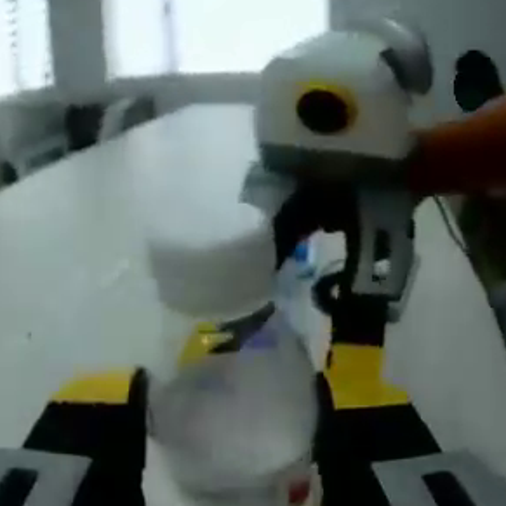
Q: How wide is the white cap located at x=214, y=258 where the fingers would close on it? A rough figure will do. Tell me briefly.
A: Approximately 3cm.
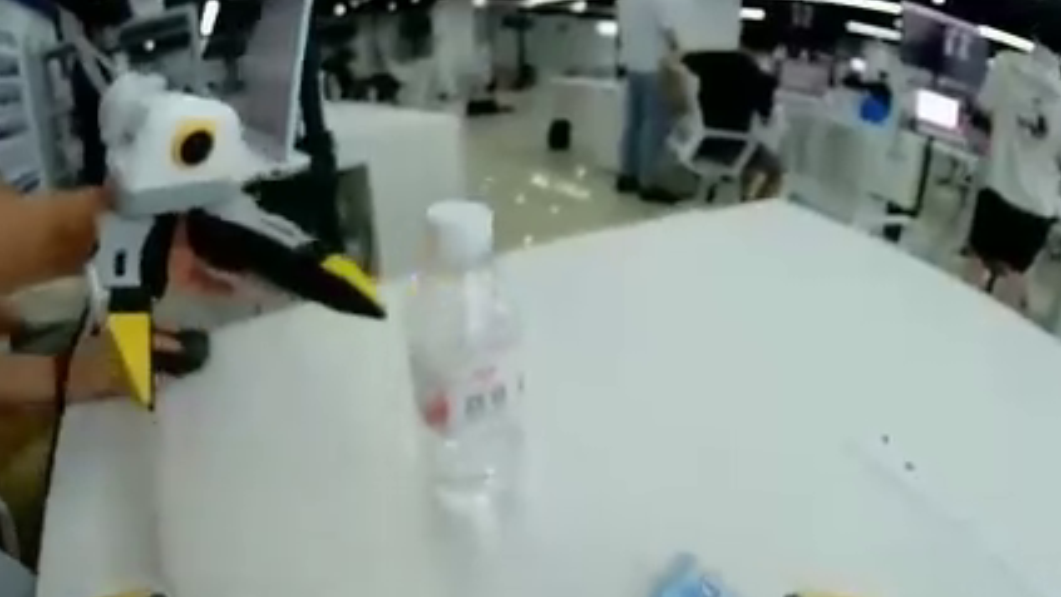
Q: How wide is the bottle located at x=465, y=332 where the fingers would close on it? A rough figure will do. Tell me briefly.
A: Approximately 5cm.
